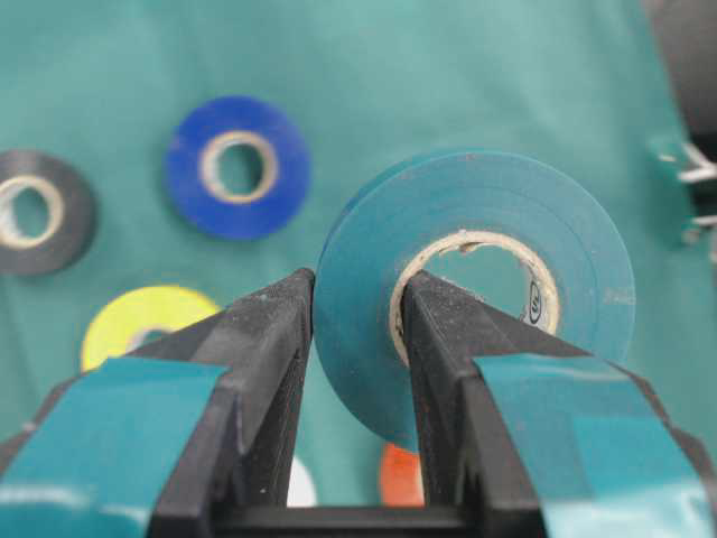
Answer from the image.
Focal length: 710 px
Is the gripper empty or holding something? The gripper is holding a roll of tape.
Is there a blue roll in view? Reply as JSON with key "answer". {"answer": "yes"}
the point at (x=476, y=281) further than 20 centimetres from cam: yep
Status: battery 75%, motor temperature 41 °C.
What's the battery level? 75%
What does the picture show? A gripper holds a teal roll of tape above a green surface with blue, black, yellow, white and red rolls on it.
